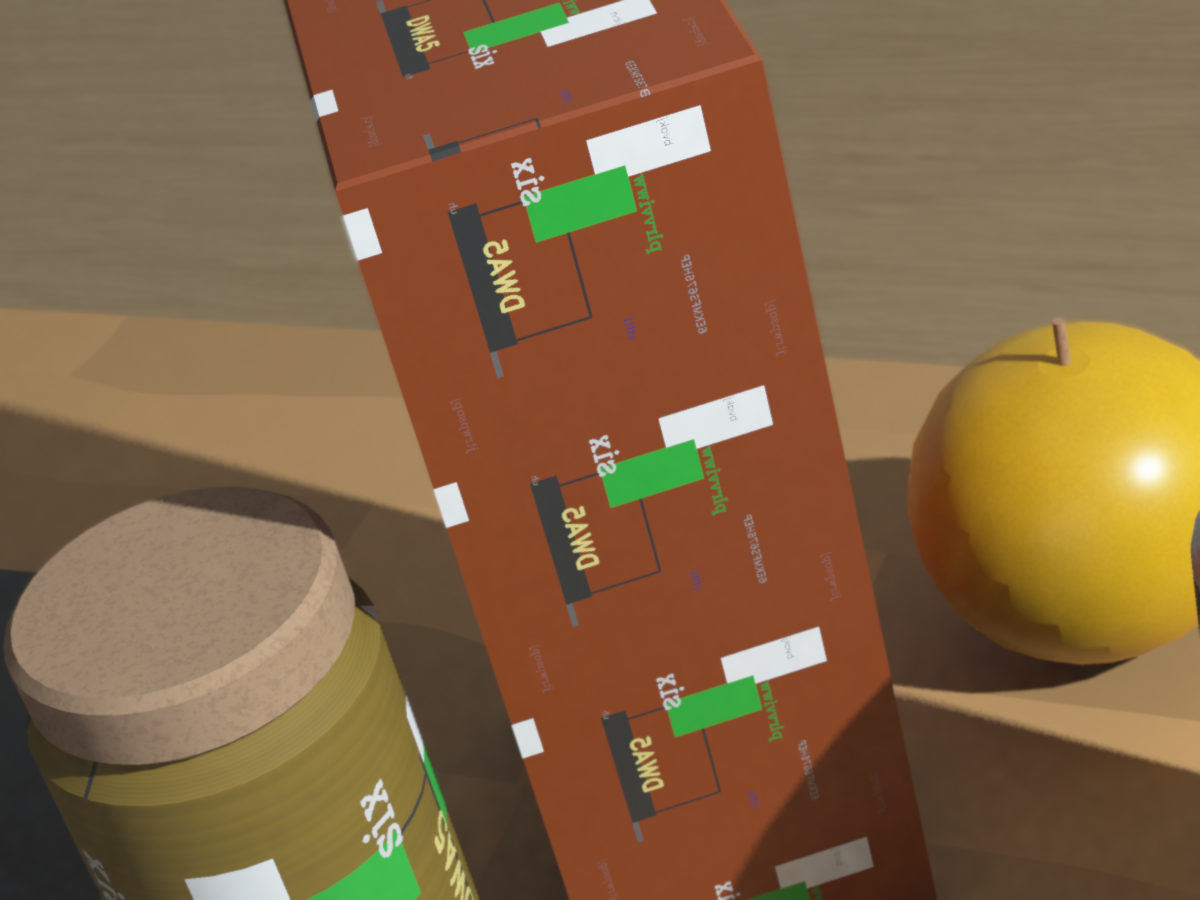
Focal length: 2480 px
Based on this photo, what's the distance between the jar at x=227, y=711 and the spot at x=1101, y=72? Reply in plain English.
=> Approximately 2268 millimeters.
Based on this photo, what's the distance between the spot at x=495, y=703 and the spot at x=700, y=578? Reply in plain English.
=> Approximately 143 millimeters.
Based on this photo, what's the distance between the spot at x=75, y=318 and the spot at x=611, y=63? Reply in plain English.
=> Approximately 392 millimeters.
